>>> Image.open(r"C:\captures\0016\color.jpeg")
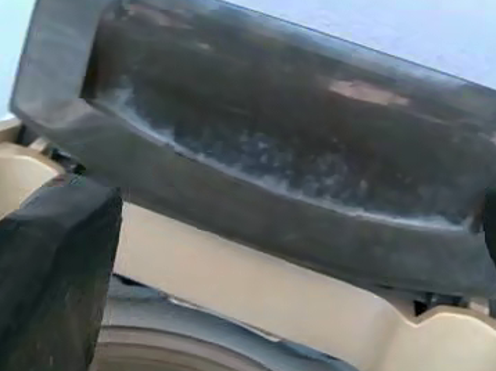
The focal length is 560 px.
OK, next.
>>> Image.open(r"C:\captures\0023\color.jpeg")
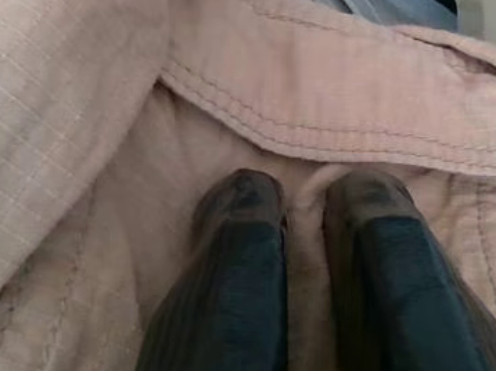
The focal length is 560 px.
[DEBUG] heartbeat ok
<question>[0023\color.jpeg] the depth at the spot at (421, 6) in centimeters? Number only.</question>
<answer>36.3</answer>
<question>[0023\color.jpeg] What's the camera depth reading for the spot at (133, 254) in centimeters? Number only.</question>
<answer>8.5</answer>
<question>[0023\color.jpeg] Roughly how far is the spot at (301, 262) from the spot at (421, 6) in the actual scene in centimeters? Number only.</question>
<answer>32.0</answer>
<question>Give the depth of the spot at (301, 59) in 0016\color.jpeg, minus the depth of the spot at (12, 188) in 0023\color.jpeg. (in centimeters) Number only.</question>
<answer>34.0</answer>
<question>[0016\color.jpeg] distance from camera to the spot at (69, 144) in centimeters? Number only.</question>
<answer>45.3</answer>
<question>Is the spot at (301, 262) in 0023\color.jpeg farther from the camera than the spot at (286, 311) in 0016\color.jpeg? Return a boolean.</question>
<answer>false</answer>
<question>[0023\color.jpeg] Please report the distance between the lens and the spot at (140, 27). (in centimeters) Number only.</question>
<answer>9.5</answer>
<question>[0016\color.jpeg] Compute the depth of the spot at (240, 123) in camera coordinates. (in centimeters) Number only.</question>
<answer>43.8</answer>
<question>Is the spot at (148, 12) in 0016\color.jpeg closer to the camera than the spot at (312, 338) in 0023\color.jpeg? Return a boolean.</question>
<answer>false</answer>
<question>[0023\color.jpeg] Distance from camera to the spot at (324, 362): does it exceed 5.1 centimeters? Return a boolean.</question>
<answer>true</answer>
